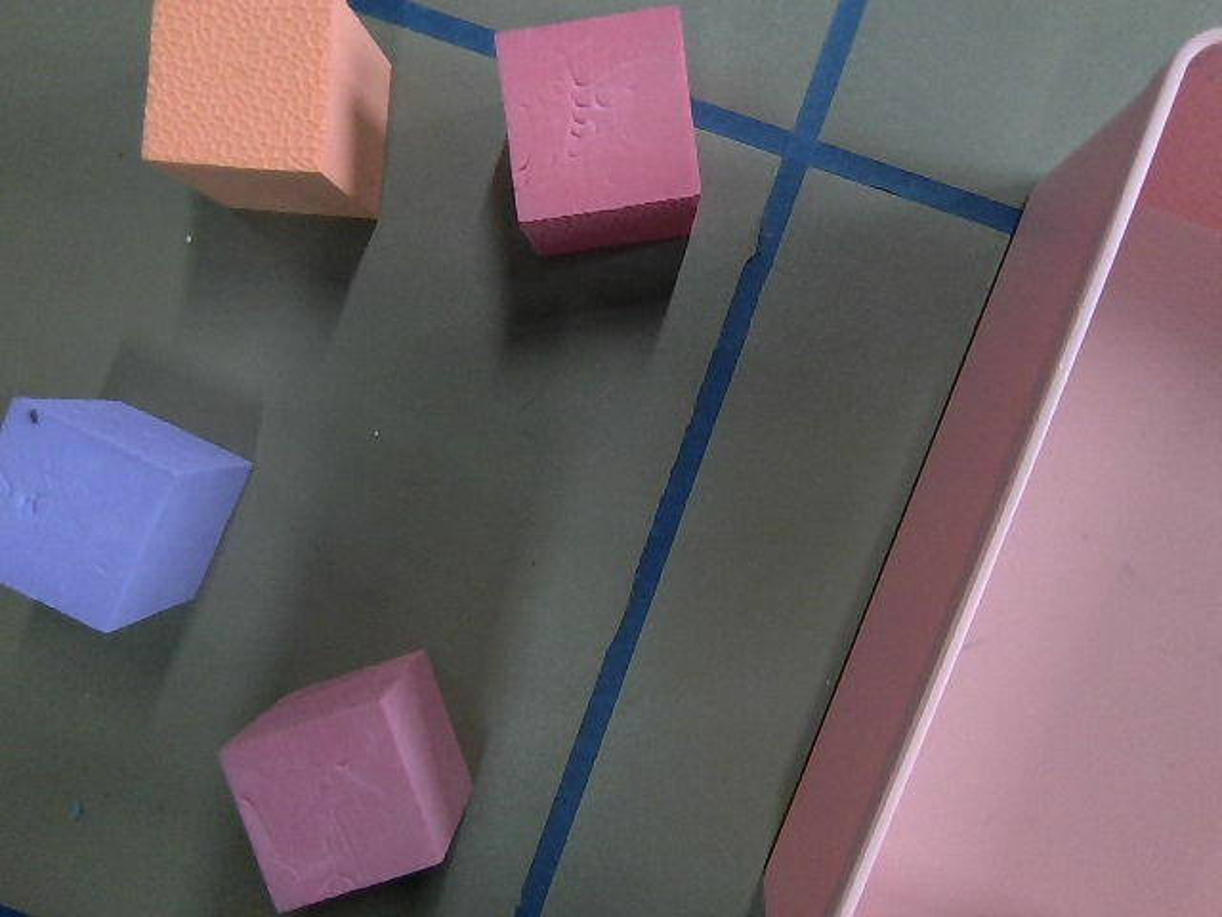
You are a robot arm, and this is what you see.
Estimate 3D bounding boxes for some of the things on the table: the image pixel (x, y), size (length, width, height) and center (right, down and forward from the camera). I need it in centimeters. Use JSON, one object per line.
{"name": "pink foam cube", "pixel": [602, 144], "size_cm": [6.5, 5.9, 5.8], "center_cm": [-0.3, -10.9, 31.1]}
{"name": "pink foam cube", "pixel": [361, 778], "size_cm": [6.4, 6.4, 5.7], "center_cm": [-9.1, 11.2, 32.3]}

